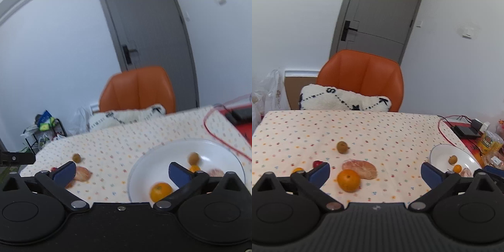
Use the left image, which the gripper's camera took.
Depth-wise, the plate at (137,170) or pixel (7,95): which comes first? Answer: The plate at (137,170)
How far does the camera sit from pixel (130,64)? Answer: About 1.55 metres
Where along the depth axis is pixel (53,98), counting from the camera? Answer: About 1.74 metres
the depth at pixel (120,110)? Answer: About 0.88 metres
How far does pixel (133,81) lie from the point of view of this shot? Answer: About 0.83 metres
